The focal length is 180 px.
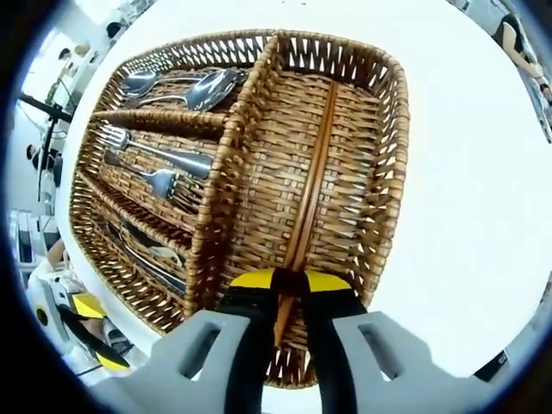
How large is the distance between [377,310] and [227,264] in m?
0.131

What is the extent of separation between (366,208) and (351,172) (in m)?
0.029

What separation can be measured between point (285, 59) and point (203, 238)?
14.8 cm

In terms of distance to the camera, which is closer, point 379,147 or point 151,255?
point 379,147

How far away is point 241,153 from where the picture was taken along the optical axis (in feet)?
0.388

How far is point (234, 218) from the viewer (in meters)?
0.129

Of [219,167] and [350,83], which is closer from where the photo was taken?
[219,167]

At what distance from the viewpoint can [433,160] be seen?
126 millimetres

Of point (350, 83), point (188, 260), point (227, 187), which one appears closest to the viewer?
point (188, 260)

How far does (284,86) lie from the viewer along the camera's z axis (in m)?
0.137

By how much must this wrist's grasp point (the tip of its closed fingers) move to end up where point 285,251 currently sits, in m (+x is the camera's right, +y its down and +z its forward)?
(-0.012, -0.013, -0.001)

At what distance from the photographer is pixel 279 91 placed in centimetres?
13.6

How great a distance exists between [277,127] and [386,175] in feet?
0.280

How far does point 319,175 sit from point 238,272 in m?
0.094

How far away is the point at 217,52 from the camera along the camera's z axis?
129mm

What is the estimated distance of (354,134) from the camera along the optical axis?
0.426 feet

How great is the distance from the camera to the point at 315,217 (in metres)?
0.126

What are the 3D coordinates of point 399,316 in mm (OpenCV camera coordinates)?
(104, 115, 115)

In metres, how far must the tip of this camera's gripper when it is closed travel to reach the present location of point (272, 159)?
0.082

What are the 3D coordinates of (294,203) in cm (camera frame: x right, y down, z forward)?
(0.6, 0.8, 12.8)

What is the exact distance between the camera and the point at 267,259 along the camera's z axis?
0.127 meters

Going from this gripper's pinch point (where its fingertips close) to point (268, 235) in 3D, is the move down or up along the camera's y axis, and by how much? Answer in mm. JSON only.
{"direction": "up", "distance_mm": 25}

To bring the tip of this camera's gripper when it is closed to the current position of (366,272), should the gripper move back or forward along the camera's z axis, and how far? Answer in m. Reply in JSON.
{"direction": "back", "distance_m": 0.046}

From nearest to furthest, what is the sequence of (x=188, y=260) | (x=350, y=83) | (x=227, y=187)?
1. (x=188, y=260)
2. (x=227, y=187)
3. (x=350, y=83)

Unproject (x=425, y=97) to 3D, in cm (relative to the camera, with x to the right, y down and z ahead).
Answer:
(14.8, -10.2, 13.2)

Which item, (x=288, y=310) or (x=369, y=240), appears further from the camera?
(x=288, y=310)

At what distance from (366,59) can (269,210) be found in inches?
5.33
